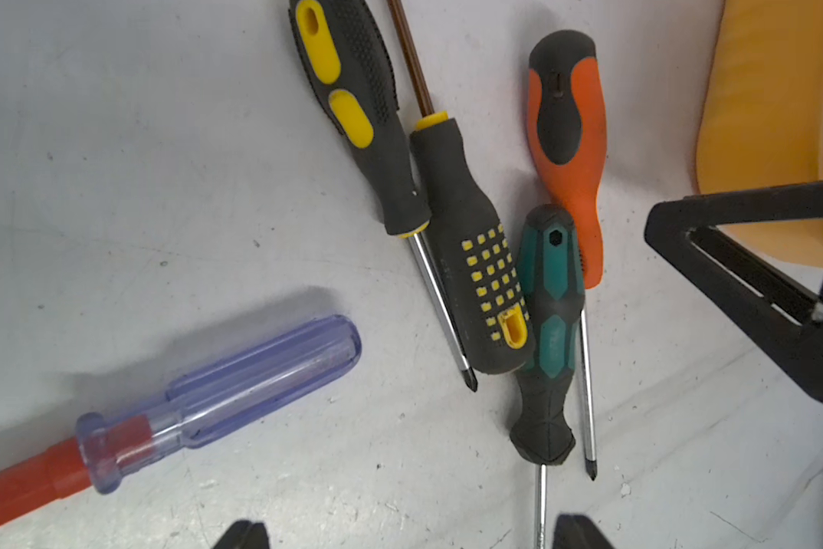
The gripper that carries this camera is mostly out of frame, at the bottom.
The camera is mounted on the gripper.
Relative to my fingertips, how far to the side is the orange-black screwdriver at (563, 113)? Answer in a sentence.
Taken left-right from the claw, the orange-black screwdriver at (563, 113) is located 68 millimeters to the right.
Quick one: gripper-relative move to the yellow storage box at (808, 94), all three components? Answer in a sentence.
To touch the yellow storage box at (808, 94), the robot must shift its gripper 193 millimeters to the right, 38 millimeters up and 180 millimeters forward.
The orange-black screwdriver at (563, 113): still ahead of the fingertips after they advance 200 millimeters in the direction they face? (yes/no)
No.
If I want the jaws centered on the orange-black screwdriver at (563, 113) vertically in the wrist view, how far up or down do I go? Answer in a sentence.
In the gripper's frame, the orange-black screwdriver at (563, 113) sits relative to its pointing line, up or down, at 39 millimeters up.
